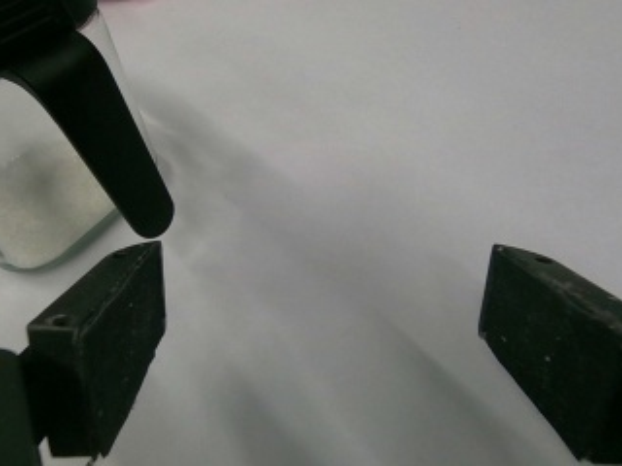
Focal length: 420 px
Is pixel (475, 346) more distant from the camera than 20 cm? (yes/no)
No
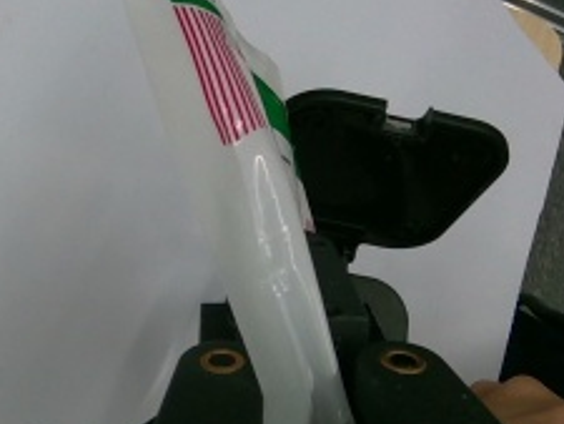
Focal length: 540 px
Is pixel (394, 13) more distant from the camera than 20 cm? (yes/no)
Yes
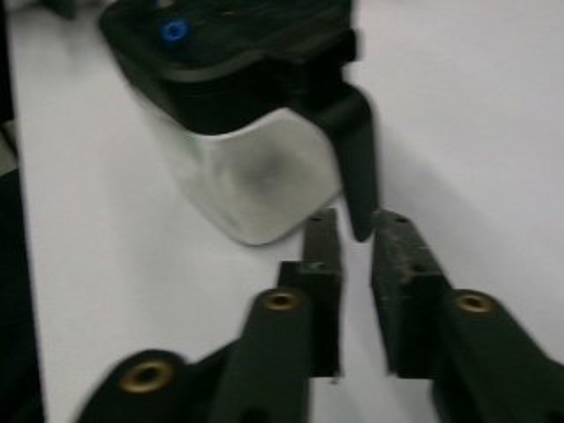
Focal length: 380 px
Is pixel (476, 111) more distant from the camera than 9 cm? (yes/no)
Yes
